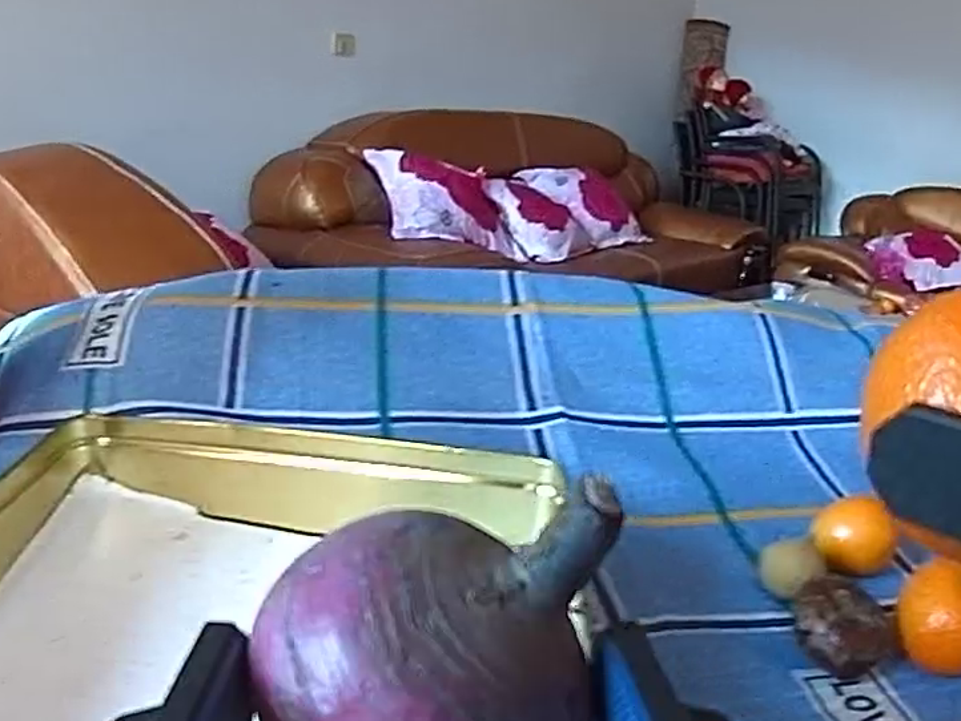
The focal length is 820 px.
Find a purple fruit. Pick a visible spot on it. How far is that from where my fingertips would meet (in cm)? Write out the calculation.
Where the fingertips would meet: pixel (417, 646), depth ≈ 13.1 cm
Purple fruit: pixel (425, 697), depth ≈ 9.5 cm
Forward = object depth - fingertip depth = 9.5 - 13.1 = -3.6 cm
Right of the fingertips ≈ 0.1 cm
Down from the fingertips ≈ -0.3 cm
Total distance = √(forward² + right² + down²) = √((-3.6)² + 0.1² + (-0.3)²) = 3.6 cm
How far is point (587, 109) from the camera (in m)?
3.76
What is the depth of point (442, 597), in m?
0.10
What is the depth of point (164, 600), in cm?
27.2
